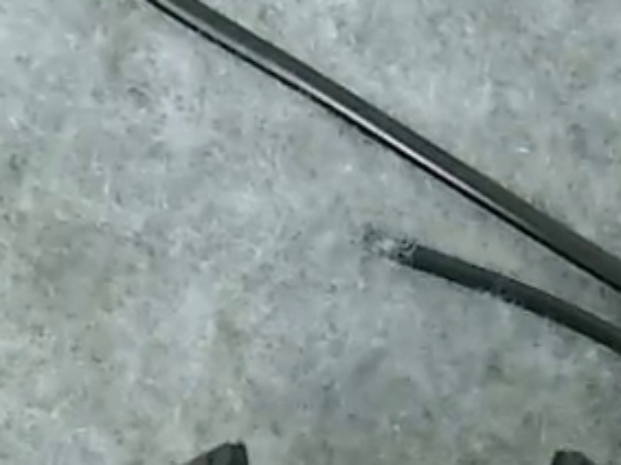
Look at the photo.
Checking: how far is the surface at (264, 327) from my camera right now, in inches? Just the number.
6.9
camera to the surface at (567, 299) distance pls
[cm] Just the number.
18.7
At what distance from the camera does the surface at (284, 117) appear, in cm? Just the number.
18.8
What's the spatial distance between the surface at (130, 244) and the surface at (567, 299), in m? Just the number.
0.081
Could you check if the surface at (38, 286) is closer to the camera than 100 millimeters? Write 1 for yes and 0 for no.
0
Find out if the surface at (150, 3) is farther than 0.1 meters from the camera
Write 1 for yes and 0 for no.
1
